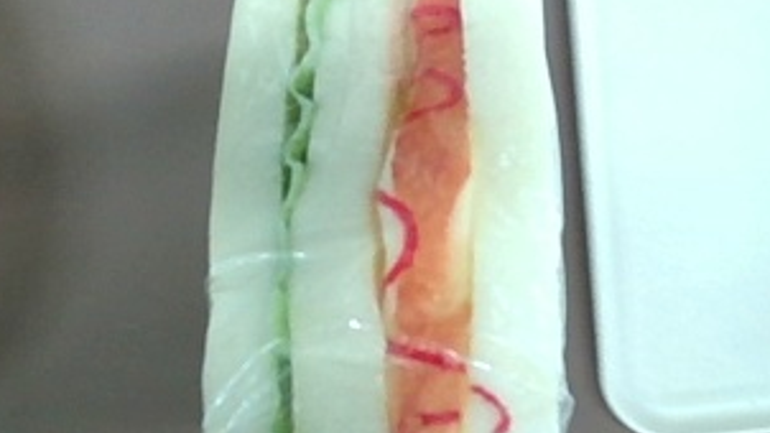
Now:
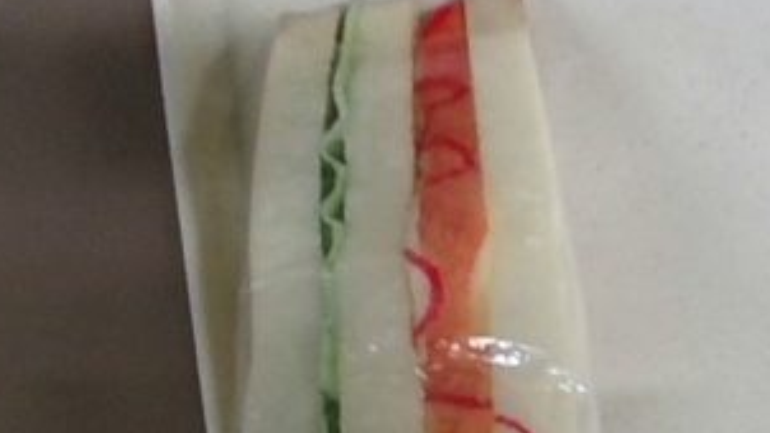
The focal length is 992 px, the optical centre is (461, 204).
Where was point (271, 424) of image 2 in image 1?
moved
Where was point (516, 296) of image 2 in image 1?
moved
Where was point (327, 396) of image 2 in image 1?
moved
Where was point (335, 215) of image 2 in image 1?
moved
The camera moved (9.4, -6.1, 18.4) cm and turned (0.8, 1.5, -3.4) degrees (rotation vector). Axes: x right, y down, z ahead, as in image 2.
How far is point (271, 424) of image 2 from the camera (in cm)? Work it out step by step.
In image 1: it moved, so can't triangulate
Depth ≈ 13.9 cm
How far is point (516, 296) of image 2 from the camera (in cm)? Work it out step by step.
In image 1: it moved, so can't triangulate
Depth ≈ 14.3 cm
